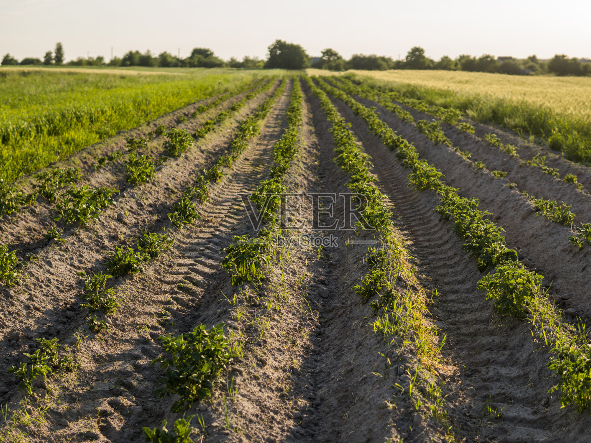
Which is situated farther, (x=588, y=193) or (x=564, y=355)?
(x=588, y=193)

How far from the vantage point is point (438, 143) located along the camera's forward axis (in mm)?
12664

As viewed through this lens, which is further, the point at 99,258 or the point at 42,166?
the point at 42,166

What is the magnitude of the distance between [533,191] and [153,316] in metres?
8.93

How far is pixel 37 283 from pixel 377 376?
4.59 meters

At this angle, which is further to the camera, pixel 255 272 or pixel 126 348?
pixel 255 272

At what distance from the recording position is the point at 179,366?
353 centimetres

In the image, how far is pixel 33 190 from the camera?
7867mm

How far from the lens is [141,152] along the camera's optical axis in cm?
1131

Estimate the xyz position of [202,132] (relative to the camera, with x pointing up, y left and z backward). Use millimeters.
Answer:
(2982, 3092, -13010)

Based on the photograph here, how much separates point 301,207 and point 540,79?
137 ft

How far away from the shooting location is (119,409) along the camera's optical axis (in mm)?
3843

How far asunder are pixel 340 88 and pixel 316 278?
3019 cm

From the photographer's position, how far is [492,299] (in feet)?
16.8

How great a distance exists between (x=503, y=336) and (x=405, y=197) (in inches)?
198

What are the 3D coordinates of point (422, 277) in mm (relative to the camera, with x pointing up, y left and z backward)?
(-880, -1991, -5991)

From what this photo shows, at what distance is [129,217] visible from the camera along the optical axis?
7577 millimetres

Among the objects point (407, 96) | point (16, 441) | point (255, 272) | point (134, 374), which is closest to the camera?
point (16, 441)

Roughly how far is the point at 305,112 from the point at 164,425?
759 inches

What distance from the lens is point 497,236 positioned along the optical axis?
5.61 meters

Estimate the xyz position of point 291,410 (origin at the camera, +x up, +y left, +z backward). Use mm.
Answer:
(-1879, 35, -3850)

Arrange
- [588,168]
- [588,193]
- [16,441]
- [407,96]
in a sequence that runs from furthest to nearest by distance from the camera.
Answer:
[407,96] > [588,168] > [588,193] > [16,441]

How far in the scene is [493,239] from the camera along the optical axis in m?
5.55
